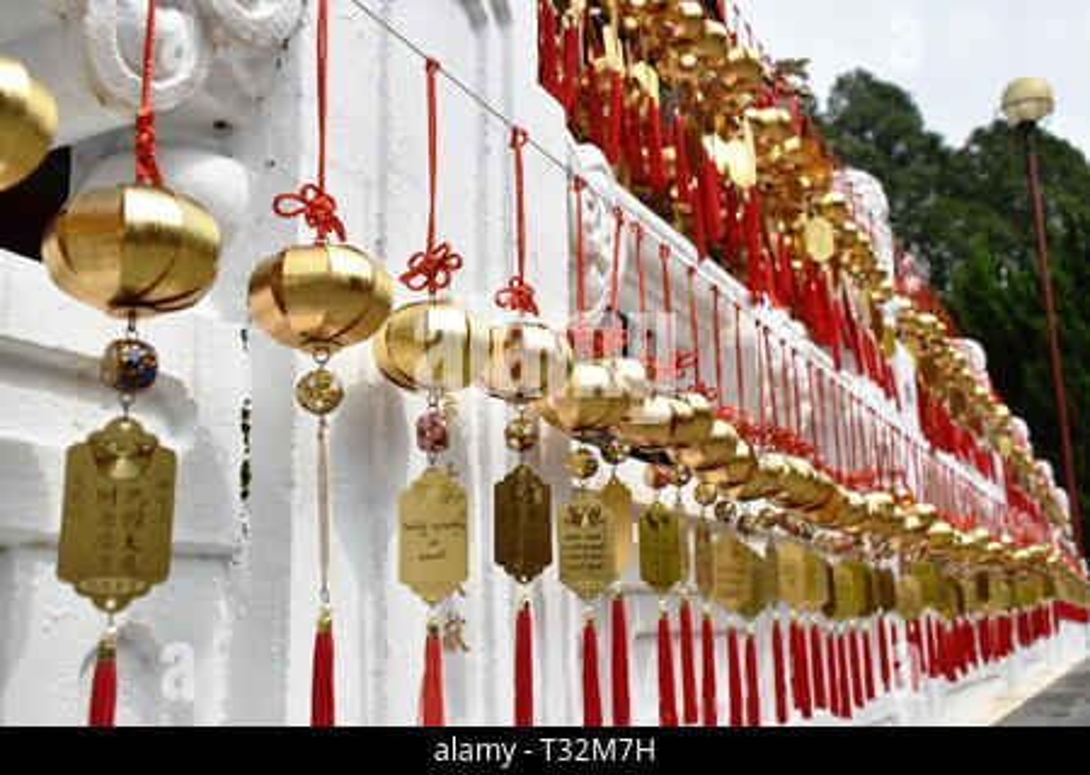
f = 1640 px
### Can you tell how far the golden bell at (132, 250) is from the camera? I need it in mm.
Around 715 millimetres.

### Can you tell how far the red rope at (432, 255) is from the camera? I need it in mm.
Around 941 millimetres.

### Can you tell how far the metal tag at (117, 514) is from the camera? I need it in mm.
Around 721 millimetres.

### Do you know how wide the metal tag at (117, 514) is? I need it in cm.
The metal tag at (117, 514): about 4.8 centimetres.

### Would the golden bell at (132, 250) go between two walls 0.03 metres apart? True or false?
False

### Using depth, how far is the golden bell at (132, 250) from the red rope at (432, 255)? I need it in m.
Best guess: 0.254 metres.

